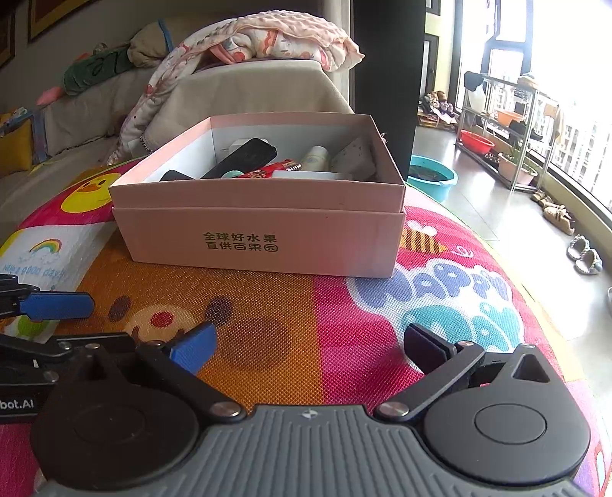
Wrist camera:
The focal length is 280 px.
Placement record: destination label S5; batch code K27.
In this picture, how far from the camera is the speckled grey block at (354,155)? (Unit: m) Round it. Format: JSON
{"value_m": 0.26}
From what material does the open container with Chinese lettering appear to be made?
Cardboard
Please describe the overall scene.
A black gripper faces an open pink box of assorted small items, which rests on a colourful cloth printed with cartoon animals. Behind it stand a covered sofa and a draped patterned blanket. To the right, a tiled floor leads past a metal rack and several shoes beside large, bright windows.
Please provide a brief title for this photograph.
Robot Gripper in a Bright Living Room
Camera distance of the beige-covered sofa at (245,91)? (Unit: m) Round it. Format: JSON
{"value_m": 0.39}
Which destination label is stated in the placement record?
The stated destination label is S5.
